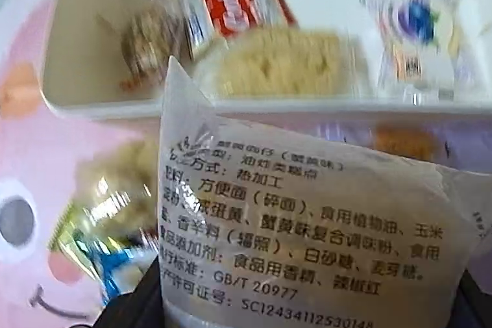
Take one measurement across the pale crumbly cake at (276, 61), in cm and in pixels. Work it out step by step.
Physical size: about 10.7 cm
Endpoints: (216, 62), (361, 60)
Size in the image = sqrt((361 - 216)^2 + (62 - 60)^2) = 145 px
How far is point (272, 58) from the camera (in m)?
0.261
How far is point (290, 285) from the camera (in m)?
0.087
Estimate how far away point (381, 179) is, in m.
0.090
